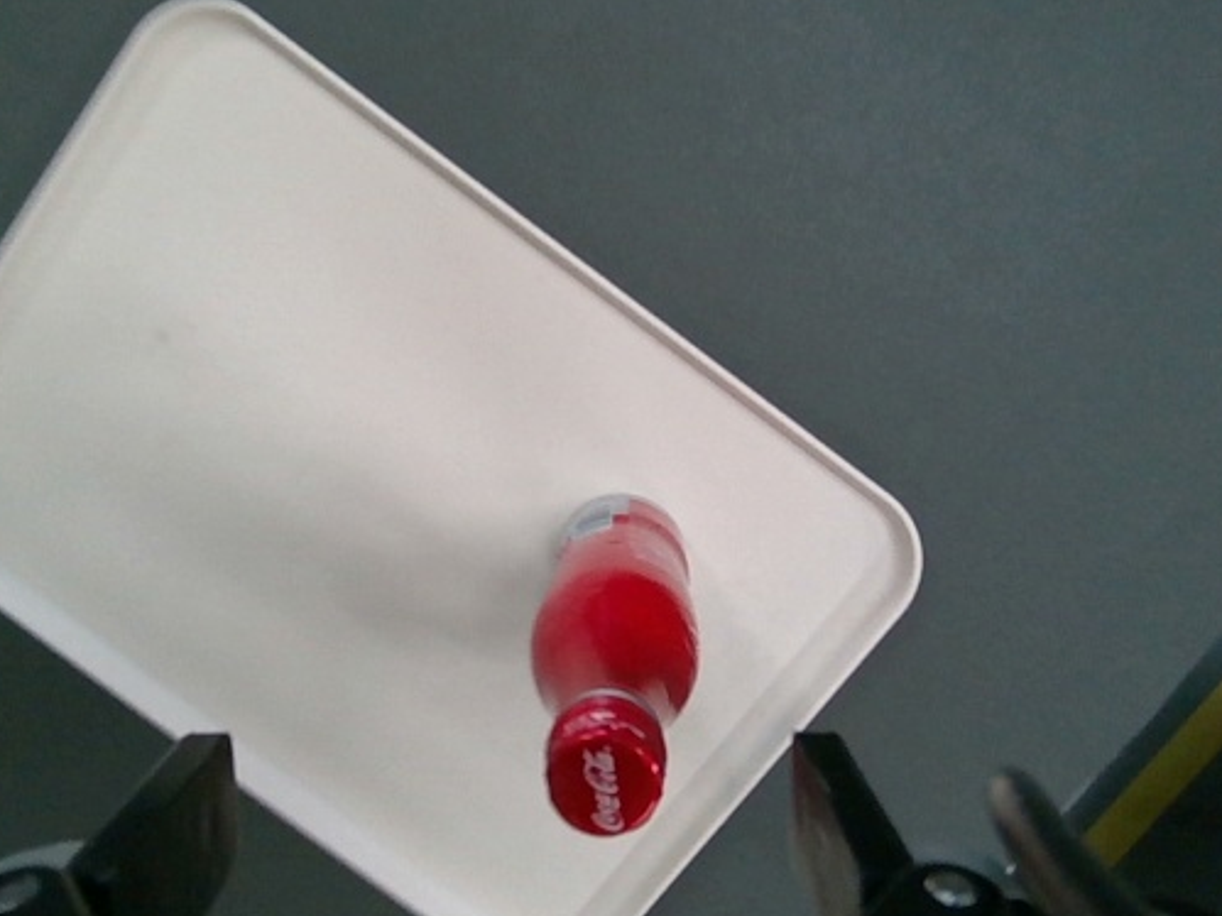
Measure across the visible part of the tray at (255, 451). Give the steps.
True size ≈ 37.8 cm
Edges: (11, 225), (755, 784)
Size in pixels = √((755 - 11)² + (784 - 225)²) = 931 px
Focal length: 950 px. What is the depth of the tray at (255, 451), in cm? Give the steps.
Distance from the camera = focal length · true size / size in pixels = 950 · 37.8 / 931 = 38.6 cm
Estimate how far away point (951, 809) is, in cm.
39.6
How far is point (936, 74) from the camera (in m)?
0.356
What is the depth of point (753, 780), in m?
0.394
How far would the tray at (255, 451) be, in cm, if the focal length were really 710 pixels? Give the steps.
Distance from the camera = focal length · true size / size in pixels = 710 · 37.8 / 931 = 28.8 cm
